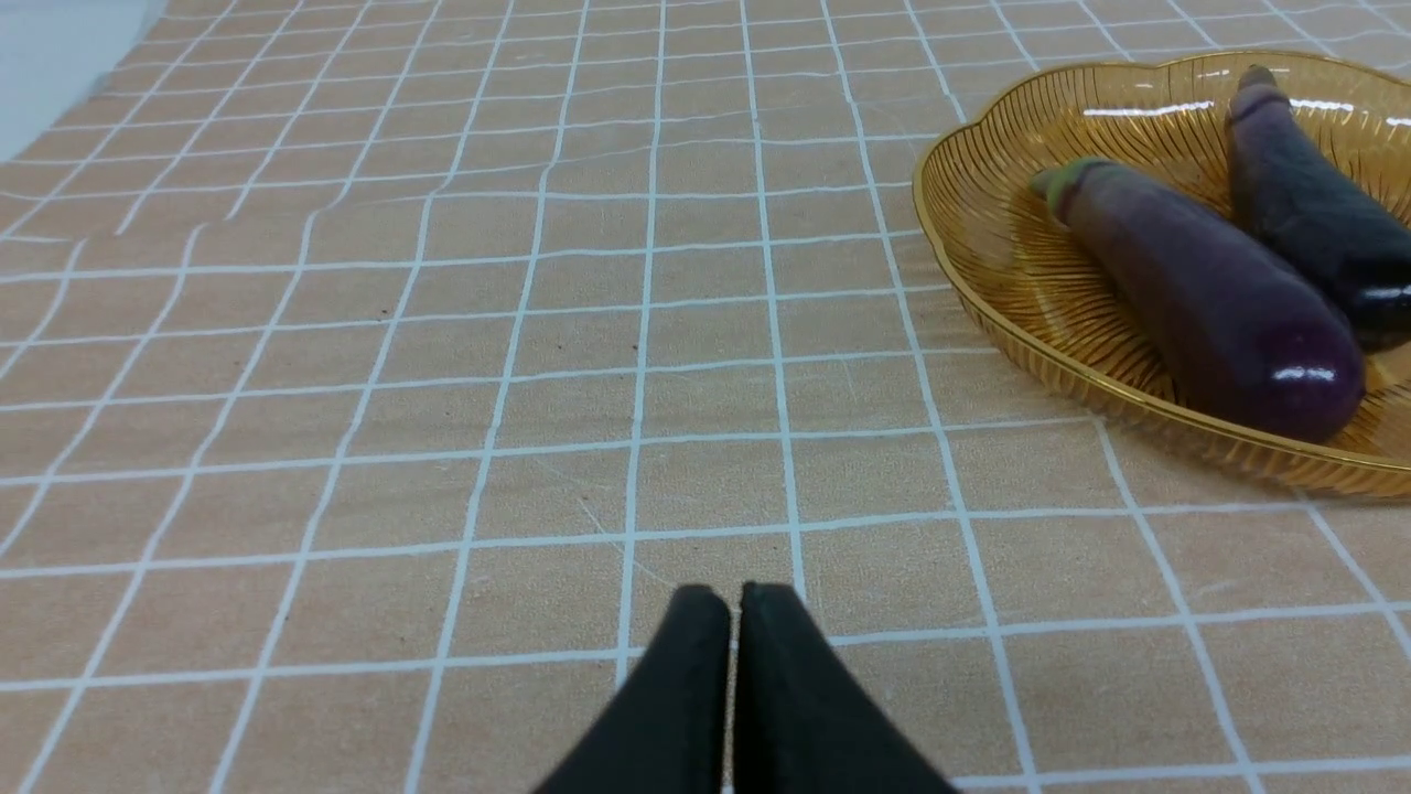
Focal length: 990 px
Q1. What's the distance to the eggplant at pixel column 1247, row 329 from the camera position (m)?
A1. 0.282 meters

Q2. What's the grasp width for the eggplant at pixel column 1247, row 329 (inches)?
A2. 1.7 inches

